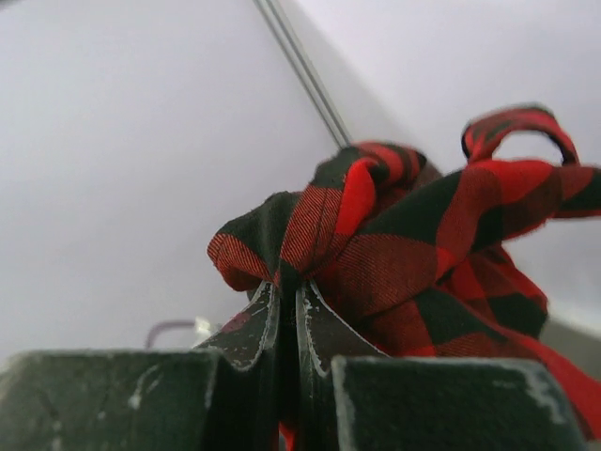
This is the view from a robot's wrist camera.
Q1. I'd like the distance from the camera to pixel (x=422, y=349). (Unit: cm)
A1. The estimated depth of pixel (x=422, y=349) from the camera is 11.2cm.

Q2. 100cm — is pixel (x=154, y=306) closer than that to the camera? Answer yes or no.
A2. yes

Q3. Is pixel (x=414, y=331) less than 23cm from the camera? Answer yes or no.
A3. yes

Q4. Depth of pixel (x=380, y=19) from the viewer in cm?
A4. The range from the camera to pixel (x=380, y=19) is 59.3cm.

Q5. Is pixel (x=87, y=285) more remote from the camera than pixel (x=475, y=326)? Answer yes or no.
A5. yes

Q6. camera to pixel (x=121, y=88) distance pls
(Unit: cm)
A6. The z-distance from the camera to pixel (x=121, y=88) is 65.6cm.

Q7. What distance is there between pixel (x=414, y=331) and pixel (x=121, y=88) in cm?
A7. The real-world distance between pixel (x=414, y=331) and pixel (x=121, y=88) is approximately 70.9cm.

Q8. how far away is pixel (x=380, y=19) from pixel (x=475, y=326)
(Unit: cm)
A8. The distance from pixel (x=475, y=326) to pixel (x=380, y=19) is 61.0cm.

